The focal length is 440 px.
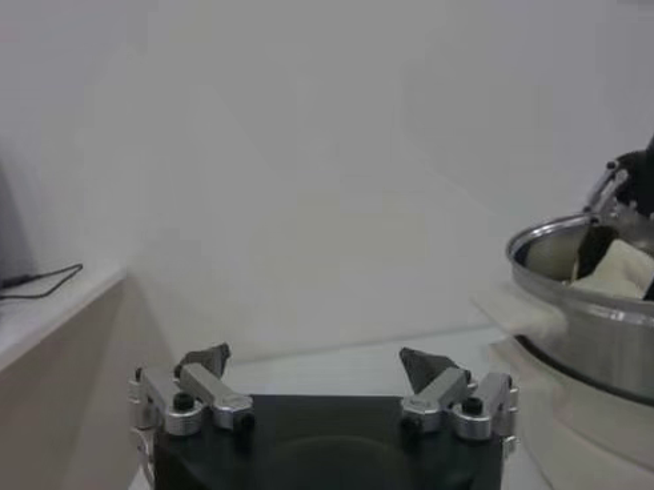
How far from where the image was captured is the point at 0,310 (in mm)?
541

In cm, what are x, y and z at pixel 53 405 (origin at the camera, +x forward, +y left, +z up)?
(76.1, 49.8, -29.2)

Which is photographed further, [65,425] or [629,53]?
[65,425]

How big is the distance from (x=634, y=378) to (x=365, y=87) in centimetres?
48.6

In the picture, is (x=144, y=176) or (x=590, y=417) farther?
(x=144, y=176)

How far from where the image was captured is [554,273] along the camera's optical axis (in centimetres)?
48.7

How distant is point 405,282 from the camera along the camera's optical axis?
0.71 metres

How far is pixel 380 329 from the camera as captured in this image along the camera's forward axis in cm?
73.3

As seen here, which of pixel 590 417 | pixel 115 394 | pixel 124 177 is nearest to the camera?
pixel 590 417

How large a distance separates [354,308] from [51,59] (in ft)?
1.96

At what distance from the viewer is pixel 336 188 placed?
674 millimetres

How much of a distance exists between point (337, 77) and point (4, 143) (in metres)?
0.52

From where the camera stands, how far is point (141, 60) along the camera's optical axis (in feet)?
2.04

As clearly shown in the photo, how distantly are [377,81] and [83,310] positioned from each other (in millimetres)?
600

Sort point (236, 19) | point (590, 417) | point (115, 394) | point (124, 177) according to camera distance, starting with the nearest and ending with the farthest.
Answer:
1. point (590, 417)
2. point (236, 19)
3. point (124, 177)
4. point (115, 394)

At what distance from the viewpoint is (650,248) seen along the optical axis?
34.9cm

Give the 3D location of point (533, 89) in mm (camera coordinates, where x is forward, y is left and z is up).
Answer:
(648, -296, 223)

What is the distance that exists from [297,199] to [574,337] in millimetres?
436

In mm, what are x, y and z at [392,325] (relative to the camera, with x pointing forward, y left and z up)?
(732, -106, -133)

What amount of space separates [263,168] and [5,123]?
40.2 centimetres

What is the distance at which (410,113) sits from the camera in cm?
65.1

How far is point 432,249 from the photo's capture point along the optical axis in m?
0.70
